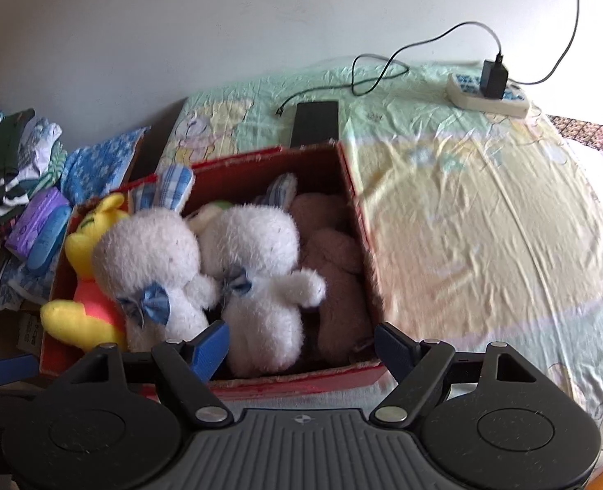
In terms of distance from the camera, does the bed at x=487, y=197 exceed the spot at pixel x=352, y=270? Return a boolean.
true
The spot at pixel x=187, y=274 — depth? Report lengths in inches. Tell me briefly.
The estimated depth of the spot at pixel x=187, y=274 from the camera is 7.3 in.
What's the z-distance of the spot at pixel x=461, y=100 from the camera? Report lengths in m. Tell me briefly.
From the lens, the spot at pixel x=461, y=100 is about 0.452 m away.
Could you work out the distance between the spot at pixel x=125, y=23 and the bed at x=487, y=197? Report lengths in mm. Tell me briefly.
The Euclidean distance from the spot at pixel x=125, y=23 to the bed at x=487, y=197 measures 732 mm.
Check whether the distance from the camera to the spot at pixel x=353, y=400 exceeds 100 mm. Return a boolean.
true
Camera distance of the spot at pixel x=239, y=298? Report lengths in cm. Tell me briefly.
In camera coordinates, the spot at pixel x=239, y=298 has a depth of 19.4 cm.
